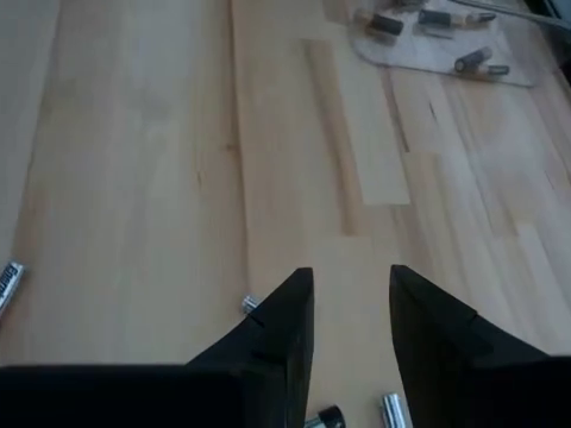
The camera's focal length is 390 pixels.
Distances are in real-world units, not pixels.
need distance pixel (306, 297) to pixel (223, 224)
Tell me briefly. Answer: Somewhere around 190 mm.
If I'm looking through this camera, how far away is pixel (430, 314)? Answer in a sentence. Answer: It's 73 mm away.
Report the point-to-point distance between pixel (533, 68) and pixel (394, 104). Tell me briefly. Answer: Around 204 mm, point to point.
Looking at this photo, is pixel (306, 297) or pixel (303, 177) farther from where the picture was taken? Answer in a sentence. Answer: I'd go with pixel (303, 177).
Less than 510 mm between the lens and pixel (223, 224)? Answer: yes
